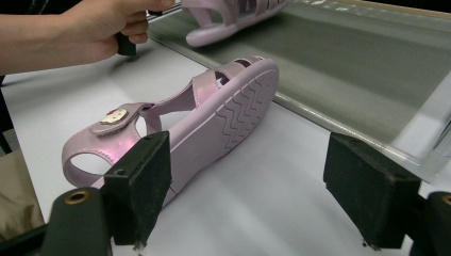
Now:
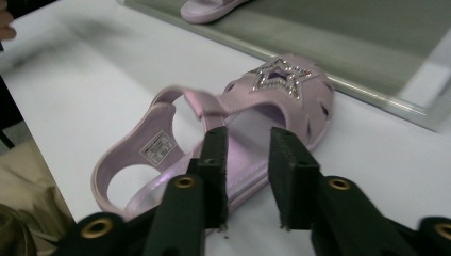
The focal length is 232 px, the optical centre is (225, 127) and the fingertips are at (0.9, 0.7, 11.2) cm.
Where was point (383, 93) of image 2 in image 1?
[378, 140]
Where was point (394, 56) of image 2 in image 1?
[388, 104]
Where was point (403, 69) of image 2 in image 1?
[398, 118]
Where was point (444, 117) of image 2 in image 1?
[437, 171]
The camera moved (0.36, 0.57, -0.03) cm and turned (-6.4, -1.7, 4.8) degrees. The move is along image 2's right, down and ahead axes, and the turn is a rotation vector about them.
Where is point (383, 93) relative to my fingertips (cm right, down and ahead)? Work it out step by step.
Match in image 1: (378, 140)
Lens distortion: small
Without the rotation = (378, 140) rotated by (6.4, 1.7, -4.8) degrees = (388, 101)
Shift in y = 101 - 93 = 8 px, too small to triangulate
Estimated depth: about 17.7 cm
Right of the camera = (x - centre x) * depth / focal length = (383 - 225) * 17.7 / 232 = 12.1 cm
Down from the camera = (y - centre y) * depth / focal length = (93 - 127) * 17.7 / 232 = -2.6 cm
From the fingertips = (right, down, depth) - fingertips = (12.1, -2.6, 17.7) - (0.9, 0.7, 11.2) = (11.2, -3.3, 6.5) cm
Between the fingers? no
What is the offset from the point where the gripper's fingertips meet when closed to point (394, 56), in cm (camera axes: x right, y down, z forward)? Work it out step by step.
Match in image 1: (388, 104)
Lens distortion: small
Without the rotation = (388, 104) rotated by (6.4, 1.7, -4.8) degrees = (398, 62)
Shift in y = 62 - 56 = 6 px, too small to triangulate
Estimated depth: about 19.9 cm
Right of the camera: about 14.7 cm
Down from the camera: about -6.2 cm
From the fingertips = (right, down, depth) - fingertips = (14.7, -6.2, 19.9) - (0.9, 0.7, 11.2) = (13.8, -6.9, 8.7) cm
Between the fingers? no
